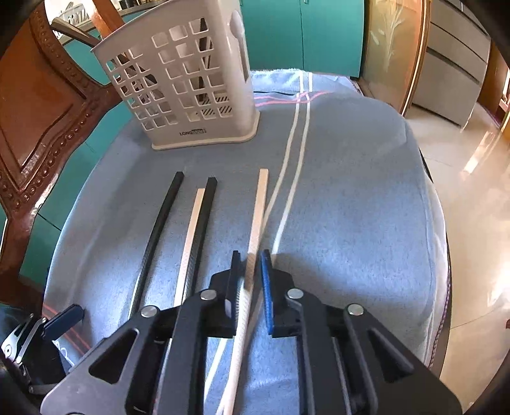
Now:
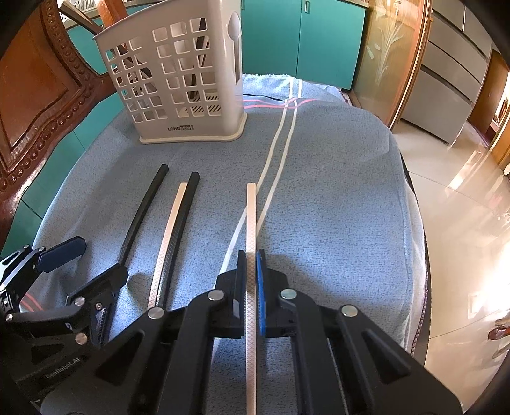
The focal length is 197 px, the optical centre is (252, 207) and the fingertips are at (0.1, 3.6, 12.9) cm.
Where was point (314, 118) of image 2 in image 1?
[328, 112]
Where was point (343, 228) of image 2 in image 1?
[366, 225]
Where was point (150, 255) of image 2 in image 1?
[173, 264]
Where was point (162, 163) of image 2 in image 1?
[177, 170]
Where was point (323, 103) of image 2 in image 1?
[335, 95]
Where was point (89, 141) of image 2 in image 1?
[101, 152]
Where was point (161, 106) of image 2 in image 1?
[170, 112]
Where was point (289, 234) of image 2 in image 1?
[312, 235]
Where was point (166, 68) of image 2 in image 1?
[171, 73]
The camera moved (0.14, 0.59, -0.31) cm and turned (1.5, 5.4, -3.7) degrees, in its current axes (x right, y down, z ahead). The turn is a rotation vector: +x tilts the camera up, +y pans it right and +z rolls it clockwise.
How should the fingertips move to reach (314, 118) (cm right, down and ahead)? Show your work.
Same point in image 1: (328, 112)
Lens distortion: too large to triangulate
Estimated depth ≈ 19.5 cm
Right of the camera ≈ 6.9 cm
Down from the camera ≈ -9.9 cm
From the fingertips = (right, down, depth) - fingertips = (6.9, -9.9, 19.5) - (0.1, 3.6, 12.9) = (6.8, -13.5, 6.6) cm
Between the fingers? no
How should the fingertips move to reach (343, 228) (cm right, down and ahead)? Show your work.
Same point in image 1: (366, 225)
Lens distortion: too large to triangulate
Estimated depth ≈ 13.3 cm
Right of the camera ≈ 6.7 cm
Down from the camera ≈ 1.5 cm
From the fingertips = (right, down, depth) - fingertips = (6.7, 1.5, 13.3) - (0.1, 3.6, 12.9) = (6.6, -2.1, 0.4) cm
Between the fingers? no
